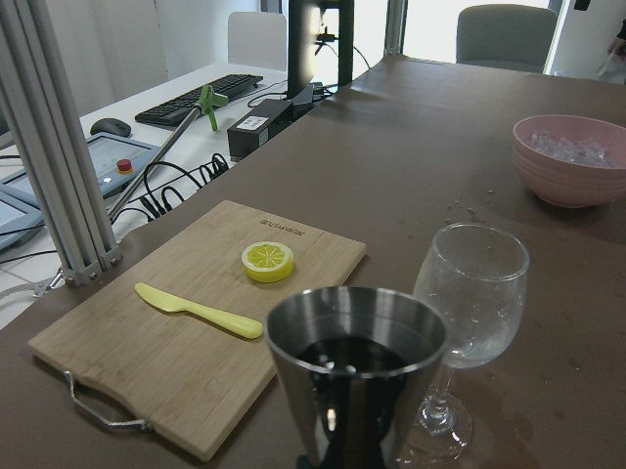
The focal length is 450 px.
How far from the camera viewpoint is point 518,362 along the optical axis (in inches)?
18.47

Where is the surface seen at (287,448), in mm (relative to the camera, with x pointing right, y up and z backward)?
(-23, -184, -394)

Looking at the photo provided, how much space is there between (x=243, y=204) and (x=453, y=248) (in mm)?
418

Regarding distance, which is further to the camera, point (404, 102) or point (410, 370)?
point (404, 102)

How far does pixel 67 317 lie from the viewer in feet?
1.63

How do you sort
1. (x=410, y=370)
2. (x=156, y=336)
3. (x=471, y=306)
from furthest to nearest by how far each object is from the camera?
(x=156, y=336) → (x=471, y=306) → (x=410, y=370)

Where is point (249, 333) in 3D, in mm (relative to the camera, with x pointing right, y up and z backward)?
(-66, -100, -471)

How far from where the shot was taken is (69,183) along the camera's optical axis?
0.50 metres

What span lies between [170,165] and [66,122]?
0.47m

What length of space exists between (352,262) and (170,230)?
27.1 cm

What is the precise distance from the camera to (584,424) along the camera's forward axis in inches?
16.22

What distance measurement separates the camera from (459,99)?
112.2 cm

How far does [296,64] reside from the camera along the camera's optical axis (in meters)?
1.09

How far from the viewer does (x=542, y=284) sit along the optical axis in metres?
0.57

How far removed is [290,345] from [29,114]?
40.1cm

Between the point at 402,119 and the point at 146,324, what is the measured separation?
73.4 centimetres

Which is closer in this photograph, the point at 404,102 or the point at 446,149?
the point at 446,149

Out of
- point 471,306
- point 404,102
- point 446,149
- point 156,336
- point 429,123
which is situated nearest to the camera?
point 471,306

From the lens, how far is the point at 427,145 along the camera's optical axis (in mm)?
903

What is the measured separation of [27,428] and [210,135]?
2.944 feet

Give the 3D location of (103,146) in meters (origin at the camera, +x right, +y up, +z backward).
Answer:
(-0.496, 0.215, -1.071)

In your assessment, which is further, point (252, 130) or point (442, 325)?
point (252, 130)

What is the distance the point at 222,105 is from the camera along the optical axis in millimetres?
1244
